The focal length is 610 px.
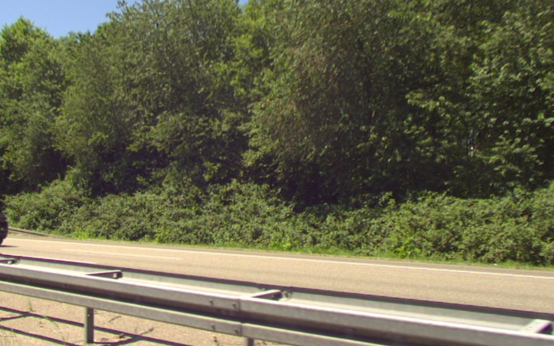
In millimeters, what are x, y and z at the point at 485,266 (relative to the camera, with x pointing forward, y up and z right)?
(21458, -2990, 6734)

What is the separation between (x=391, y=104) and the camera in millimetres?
31395

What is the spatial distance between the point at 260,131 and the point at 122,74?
47.1ft

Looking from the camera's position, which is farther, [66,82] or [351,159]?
[66,82]

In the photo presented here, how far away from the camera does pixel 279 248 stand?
29625 mm

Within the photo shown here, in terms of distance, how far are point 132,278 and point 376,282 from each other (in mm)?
5514

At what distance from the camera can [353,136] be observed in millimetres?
31503

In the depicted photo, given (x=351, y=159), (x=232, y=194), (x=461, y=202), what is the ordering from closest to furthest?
(x=461, y=202), (x=351, y=159), (x=232, y=194)

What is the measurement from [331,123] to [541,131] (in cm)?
927

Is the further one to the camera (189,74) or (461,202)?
(189,74)

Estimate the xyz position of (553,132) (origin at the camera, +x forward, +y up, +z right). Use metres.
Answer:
(27.49, 1.57, 11.15)

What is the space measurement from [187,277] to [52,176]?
3570cm

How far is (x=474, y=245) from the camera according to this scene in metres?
25.7

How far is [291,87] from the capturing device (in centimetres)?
3166

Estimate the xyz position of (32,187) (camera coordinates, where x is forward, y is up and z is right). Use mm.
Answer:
(45968, -1117, -19347)

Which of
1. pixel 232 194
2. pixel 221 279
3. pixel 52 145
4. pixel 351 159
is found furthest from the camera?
pixel 52 145

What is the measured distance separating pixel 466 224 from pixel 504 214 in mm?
1458

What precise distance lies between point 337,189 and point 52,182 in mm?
23937

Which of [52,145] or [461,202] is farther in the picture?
[52,145]

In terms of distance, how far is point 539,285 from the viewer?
15314 mm

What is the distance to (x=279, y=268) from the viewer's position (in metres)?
17.3

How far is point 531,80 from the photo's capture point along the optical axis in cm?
2747

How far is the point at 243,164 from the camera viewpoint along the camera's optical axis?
3616 cm
